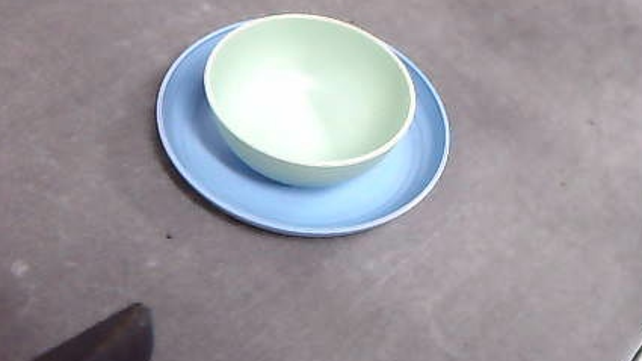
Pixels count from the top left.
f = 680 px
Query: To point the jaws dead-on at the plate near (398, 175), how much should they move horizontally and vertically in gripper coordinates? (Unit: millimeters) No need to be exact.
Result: left 9 and down 111
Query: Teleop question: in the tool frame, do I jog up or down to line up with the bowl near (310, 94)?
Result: down
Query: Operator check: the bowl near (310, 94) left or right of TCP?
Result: left
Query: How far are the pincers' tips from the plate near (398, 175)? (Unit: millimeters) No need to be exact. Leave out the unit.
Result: 358
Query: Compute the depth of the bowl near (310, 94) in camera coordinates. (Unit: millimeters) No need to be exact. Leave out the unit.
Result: 512
